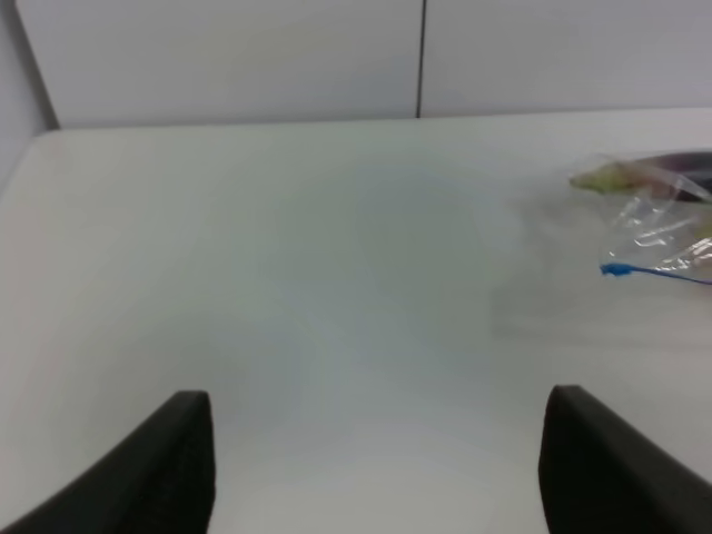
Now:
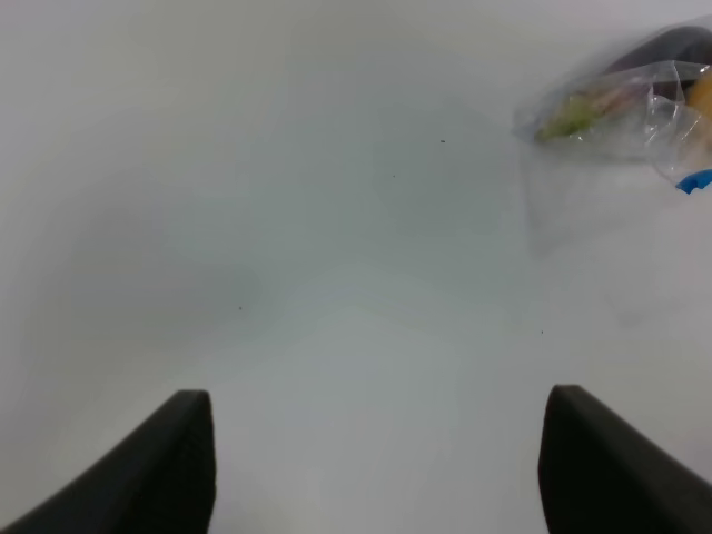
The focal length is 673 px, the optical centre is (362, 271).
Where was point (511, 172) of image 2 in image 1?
[555, 320]
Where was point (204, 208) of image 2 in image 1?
[281, 357]
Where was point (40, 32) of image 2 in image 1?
[145, 207]
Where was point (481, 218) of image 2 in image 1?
[529, 362]
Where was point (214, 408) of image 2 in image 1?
on the gripper
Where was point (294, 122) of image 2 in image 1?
[358, 278]
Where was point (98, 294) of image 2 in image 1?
hidden
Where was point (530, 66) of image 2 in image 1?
[568, 222]
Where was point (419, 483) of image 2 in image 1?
out of view
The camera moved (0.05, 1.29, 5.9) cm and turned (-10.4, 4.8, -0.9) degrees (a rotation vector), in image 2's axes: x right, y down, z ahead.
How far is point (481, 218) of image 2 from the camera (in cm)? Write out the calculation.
Match in image 1: (529, 362)
Lens distortion: small
With the camera's turn undone = (529, 362) rotated by (10.4, -4.8, 0.9) degrees = (469, 241)
Disparity in y = 241 - 218 = 23 px
Pixels from centre = 241 - 271 = -30 px
Depth = (focal length * move down - pixels from centre * move ahead) / disparity = (673 * 1.29 - (-30) * 5.9) / 23 = (868.17 - (-177)) / 23 = 1045.17 / 23 = 45.4 cm
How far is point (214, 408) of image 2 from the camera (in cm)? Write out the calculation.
Match in image 1: it moves with the camera, so can't triangulate
Estimated depth ~ 11.0 cm
